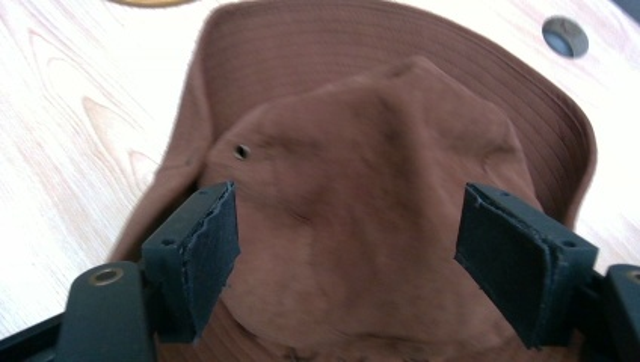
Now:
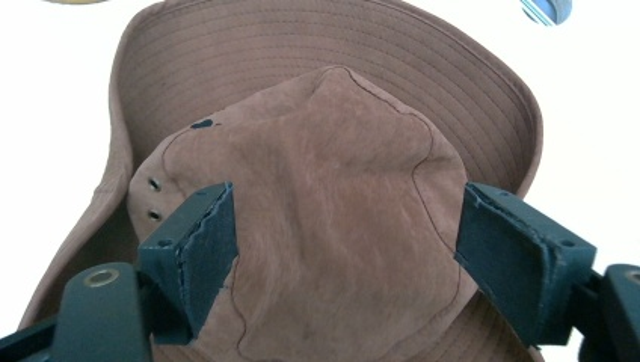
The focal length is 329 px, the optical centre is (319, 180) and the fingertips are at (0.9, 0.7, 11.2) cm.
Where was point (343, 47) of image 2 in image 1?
[394, 59]
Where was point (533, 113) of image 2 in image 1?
[582, 126]
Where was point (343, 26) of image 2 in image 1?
[395, 40]
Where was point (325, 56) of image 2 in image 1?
[377, 66]
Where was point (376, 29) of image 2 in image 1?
[426, 44]
